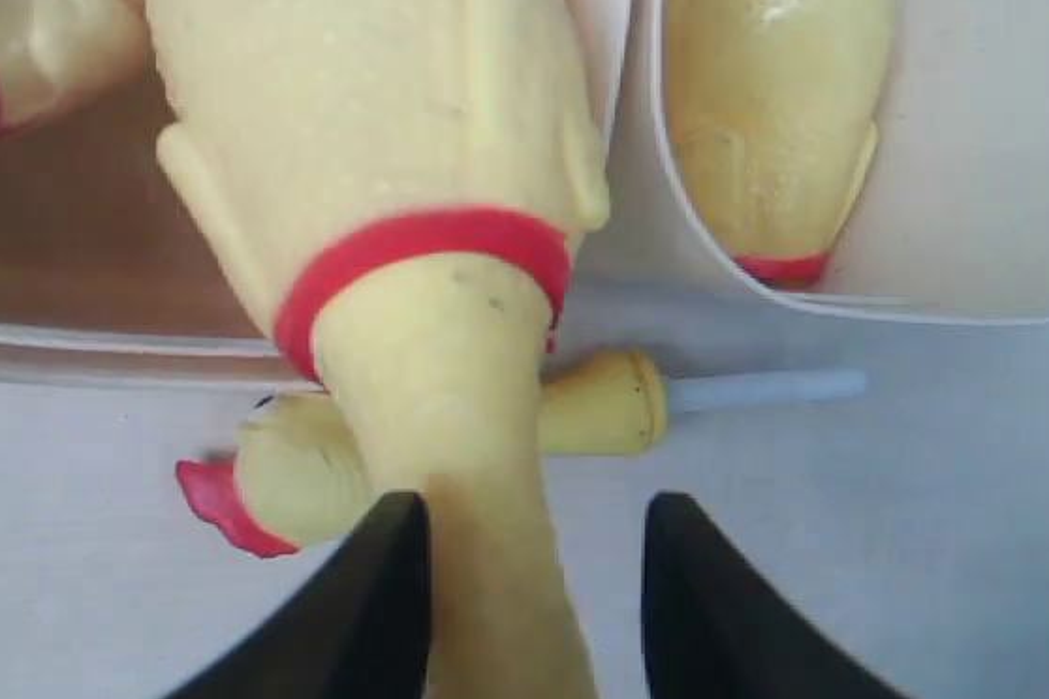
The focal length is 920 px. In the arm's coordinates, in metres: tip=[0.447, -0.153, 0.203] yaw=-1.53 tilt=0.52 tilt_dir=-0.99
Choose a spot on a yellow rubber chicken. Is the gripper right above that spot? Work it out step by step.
Yellow rubber chicken: at (782, 15)
Spot straight below the gripper: (519, 540)
Gap right in the picture ≈ 0.164 m
Gap up in the picture ≈ 0.111 m
Picture right, in the arm's axes = (cos(yaw), sin(yaw)) = (cos(-1.53), sin(-1.53)) = (0.041, -0.999)
Picture up, in the arm's axes = (-sin(yaw), cos(yaw)) = (0.999, 0.041)
Move = gap right × picture right + gap up × picture up = 0.164 × (0.041, -0.999) + 0.111 × (0.999, 0.041) = (0.118, -0.159) m
Target = tip + move = (0.447, -0.153) + (0.118, -0.159) = (0.565, -0.312) m
Distance to move = √(0.118² + (-0.159)²) = 0.198 m
Lined up (within 0.02 m)? 0.198 ≥ 0.02, so no
